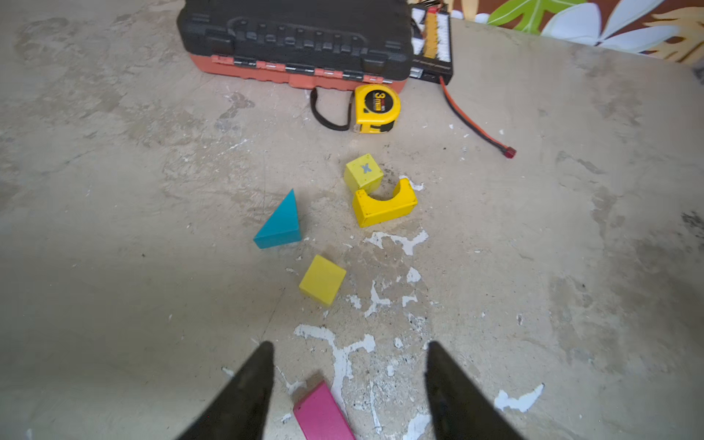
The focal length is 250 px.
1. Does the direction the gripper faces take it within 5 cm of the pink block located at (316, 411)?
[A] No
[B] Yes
A
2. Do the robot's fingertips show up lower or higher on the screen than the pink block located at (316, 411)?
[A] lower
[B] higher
B
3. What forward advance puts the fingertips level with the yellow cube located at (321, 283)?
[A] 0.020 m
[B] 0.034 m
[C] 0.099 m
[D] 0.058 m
C
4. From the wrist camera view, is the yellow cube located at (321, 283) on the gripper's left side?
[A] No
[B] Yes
B
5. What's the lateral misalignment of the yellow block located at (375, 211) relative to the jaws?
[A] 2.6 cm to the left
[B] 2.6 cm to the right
B
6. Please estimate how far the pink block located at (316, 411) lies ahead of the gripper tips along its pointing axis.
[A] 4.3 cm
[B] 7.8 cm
A
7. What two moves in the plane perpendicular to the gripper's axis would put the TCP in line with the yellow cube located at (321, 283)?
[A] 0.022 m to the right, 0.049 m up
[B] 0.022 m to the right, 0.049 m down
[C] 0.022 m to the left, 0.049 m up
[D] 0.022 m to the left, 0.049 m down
D
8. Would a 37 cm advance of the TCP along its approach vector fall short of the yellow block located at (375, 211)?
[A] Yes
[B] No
B
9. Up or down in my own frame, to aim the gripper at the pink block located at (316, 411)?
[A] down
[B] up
A
